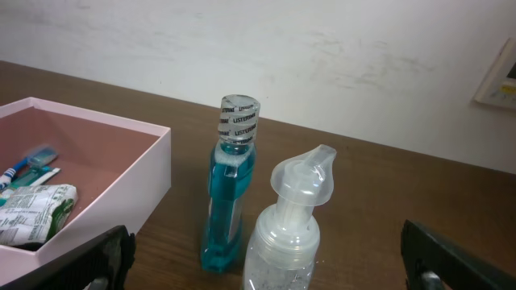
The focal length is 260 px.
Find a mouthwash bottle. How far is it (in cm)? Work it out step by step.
Position in the image: (234, 152)
Endpoints: (208, 179), (247, 186)
Apparent size = √((247 − 208)² + (186 − 179)²) = 40 px
True size ≈ 3.3 cm
Depth = focal length × true size / apparent size = 260 × 3.3 / 40 = 21.4 cm
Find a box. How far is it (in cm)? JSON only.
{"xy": [114, 161], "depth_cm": 36.1}
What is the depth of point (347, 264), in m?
0.30
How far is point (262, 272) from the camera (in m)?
0.17
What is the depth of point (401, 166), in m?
0.54
